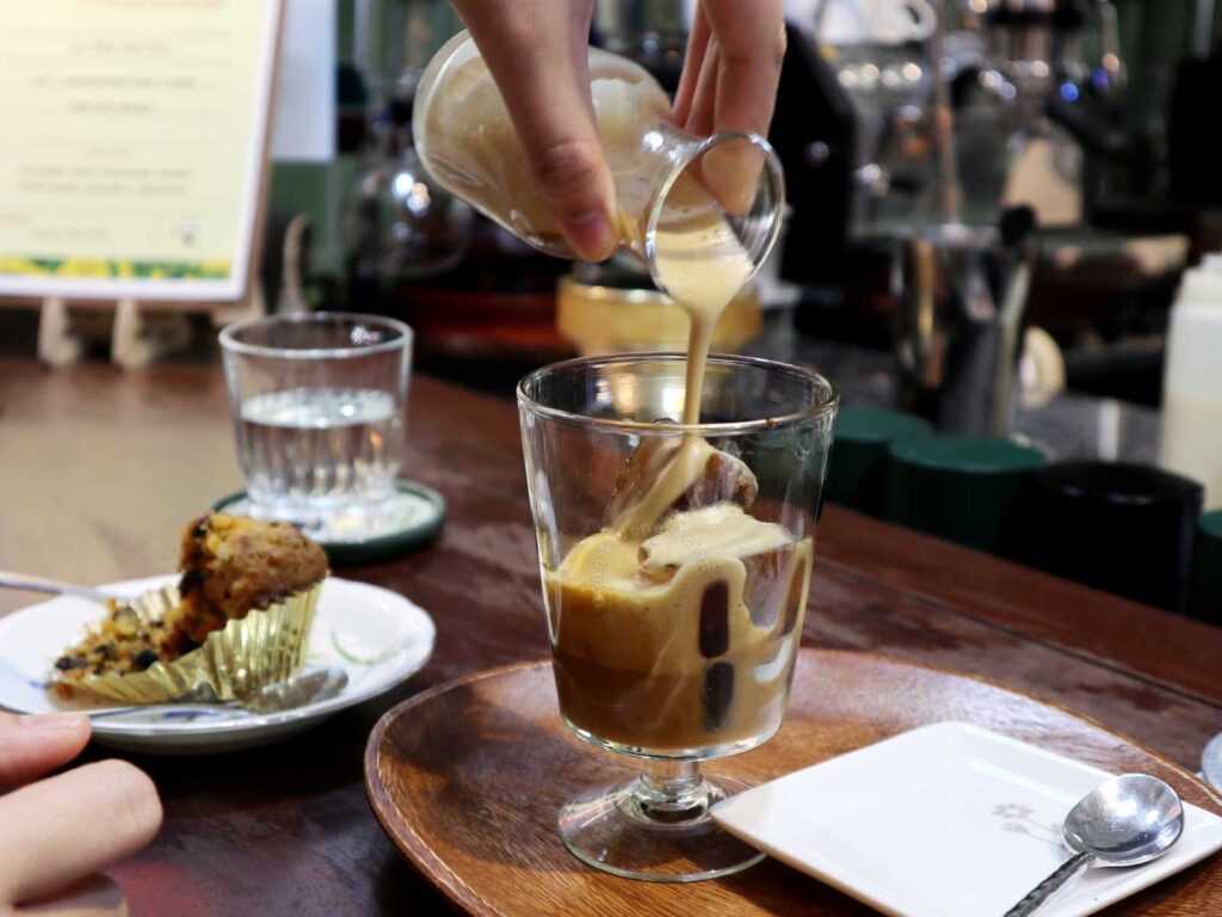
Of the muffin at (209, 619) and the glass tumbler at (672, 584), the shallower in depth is the glass tumbler.
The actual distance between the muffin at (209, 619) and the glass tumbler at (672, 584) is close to 17.0 cm.
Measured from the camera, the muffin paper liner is 65.5 cm away.
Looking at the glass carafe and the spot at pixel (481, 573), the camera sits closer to the glass carafe.
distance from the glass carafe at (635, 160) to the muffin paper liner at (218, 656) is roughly 19.3 cm
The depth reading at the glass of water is 84.5 cm.
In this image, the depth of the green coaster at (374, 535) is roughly 81.7 cm.
